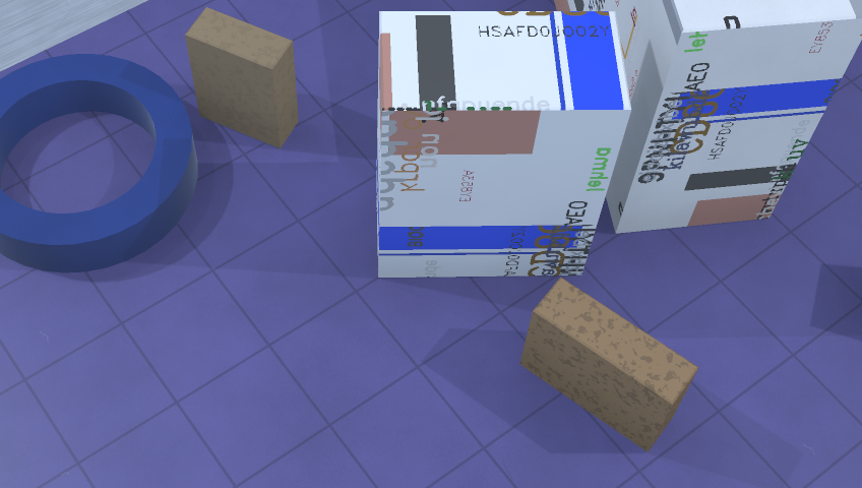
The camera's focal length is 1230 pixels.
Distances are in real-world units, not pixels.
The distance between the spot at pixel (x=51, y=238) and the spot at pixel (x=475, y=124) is 201 mm.
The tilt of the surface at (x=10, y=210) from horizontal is 0°.
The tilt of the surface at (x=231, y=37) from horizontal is 0°.
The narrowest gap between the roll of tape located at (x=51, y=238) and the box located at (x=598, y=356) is 173 mm.
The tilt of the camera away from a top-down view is 32°.
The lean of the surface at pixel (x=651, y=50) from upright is 0°.
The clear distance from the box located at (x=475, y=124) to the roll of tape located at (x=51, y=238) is 86 mm.
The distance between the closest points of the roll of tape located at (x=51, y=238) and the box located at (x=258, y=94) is 9 mm.
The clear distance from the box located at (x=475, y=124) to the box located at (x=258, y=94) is 52 mm.
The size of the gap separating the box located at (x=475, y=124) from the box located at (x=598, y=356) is 29 mm.
